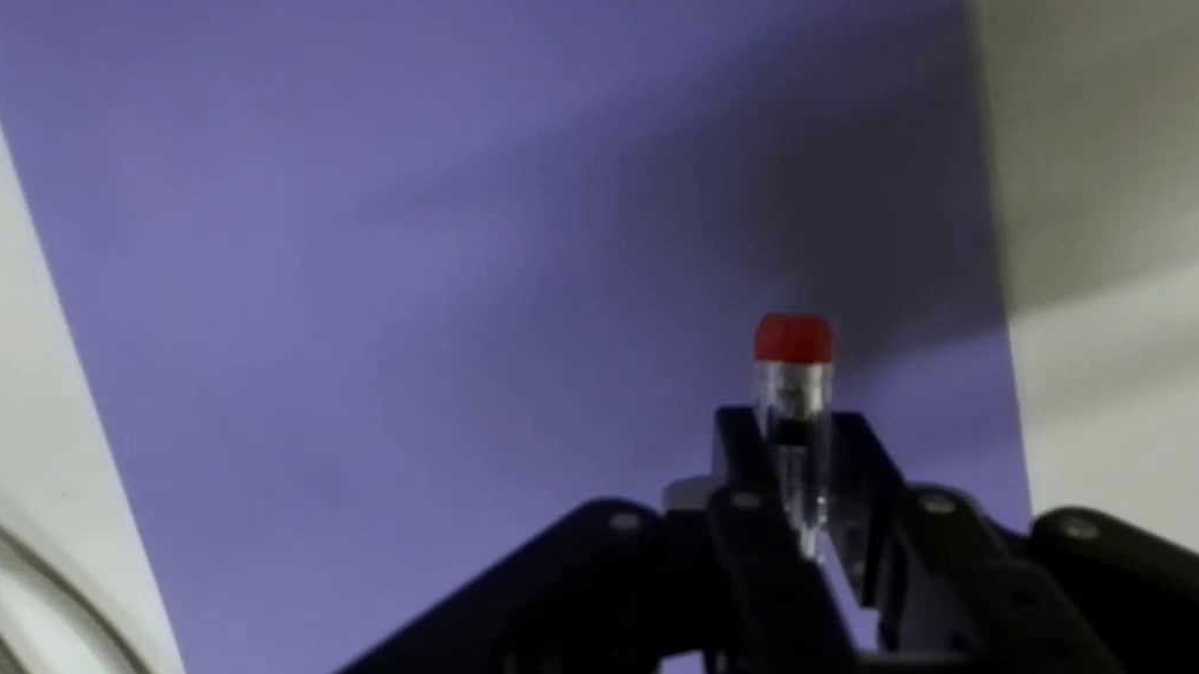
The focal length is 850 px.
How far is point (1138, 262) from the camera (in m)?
0.230
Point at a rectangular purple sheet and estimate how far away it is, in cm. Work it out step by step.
Location: (450, 298)
Endpoints: (88, 380), (975, 88)
Size in the image = sqrt((975 - 88)^2 + (380 - 88)^2) = 934 px
Real size ≈ 26.3 cm
Distance from the camera = focal length * real size / size in the image = 850 * 26.3 / 934 = 23.9 cm
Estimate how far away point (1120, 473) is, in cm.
24.2
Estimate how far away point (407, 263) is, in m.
0.240
